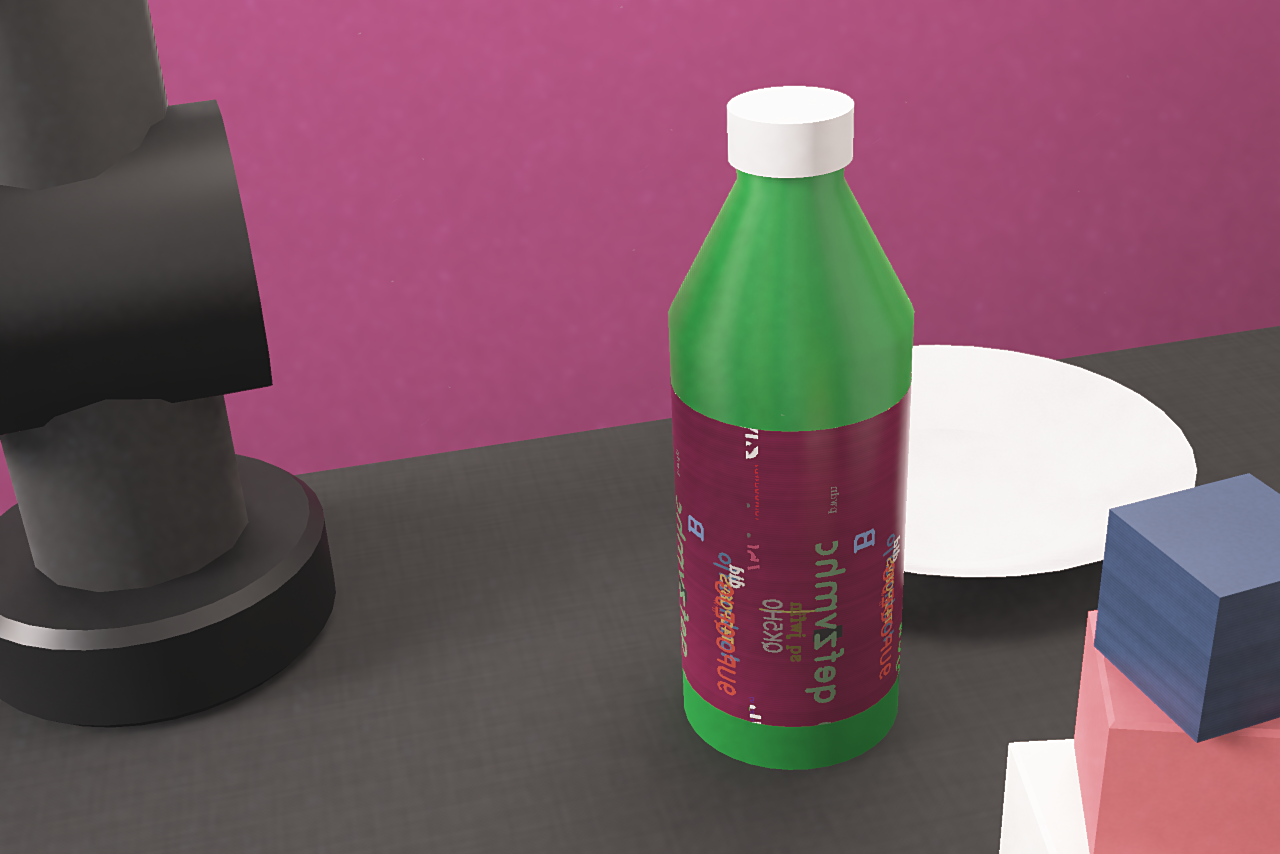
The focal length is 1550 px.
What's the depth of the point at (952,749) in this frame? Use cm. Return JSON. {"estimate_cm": 43.1}
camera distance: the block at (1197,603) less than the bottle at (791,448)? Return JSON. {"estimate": true}
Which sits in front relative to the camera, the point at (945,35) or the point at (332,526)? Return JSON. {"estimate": "point at (332,526)"}
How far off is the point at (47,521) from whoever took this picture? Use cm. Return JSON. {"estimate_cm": 45.0}
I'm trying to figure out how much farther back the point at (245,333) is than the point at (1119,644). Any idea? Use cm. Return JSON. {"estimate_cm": 16.3}
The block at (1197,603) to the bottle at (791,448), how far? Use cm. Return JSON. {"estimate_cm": 15.0}
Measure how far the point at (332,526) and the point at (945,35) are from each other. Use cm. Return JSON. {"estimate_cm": 42.6}
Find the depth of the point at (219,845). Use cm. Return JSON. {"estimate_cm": 41.1}
